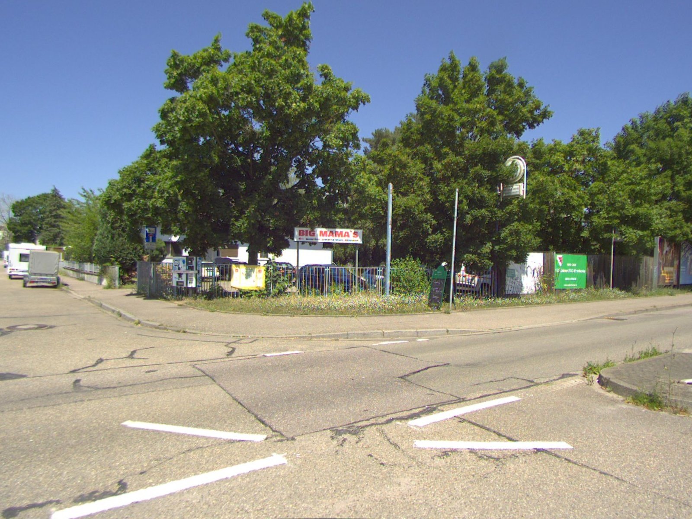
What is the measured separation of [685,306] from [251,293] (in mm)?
16592

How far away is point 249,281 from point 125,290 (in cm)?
915

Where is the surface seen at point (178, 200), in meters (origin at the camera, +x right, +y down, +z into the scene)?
(-5.28, -1.78, 13.23)

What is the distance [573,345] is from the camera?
8.30m

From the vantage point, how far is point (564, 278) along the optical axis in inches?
784

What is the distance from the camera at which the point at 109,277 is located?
72.3ft

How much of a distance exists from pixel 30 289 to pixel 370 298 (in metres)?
18.6

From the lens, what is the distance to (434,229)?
58.2 ft

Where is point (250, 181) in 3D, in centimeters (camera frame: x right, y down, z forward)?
(-350, -274, 1542)

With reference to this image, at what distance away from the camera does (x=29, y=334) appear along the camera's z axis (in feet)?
28.3

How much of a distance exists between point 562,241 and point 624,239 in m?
2.71

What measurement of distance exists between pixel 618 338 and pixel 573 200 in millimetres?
12889

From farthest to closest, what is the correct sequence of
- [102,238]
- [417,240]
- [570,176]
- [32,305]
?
[102,238], [570,176], [417,240], [32,305]

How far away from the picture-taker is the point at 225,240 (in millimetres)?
15094

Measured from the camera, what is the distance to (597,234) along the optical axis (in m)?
20.4

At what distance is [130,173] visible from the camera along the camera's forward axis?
14.0 metres

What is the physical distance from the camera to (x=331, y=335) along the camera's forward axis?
9096 mm

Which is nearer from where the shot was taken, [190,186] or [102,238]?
[190,186]

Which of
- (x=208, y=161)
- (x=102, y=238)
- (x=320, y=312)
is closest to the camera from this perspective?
(x=320, y=312)

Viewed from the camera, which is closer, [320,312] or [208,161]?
[320,312]

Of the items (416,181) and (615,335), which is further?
(416,181)

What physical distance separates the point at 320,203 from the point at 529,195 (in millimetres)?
8253

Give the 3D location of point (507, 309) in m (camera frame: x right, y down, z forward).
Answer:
(5.05, 1.51, 13.61)
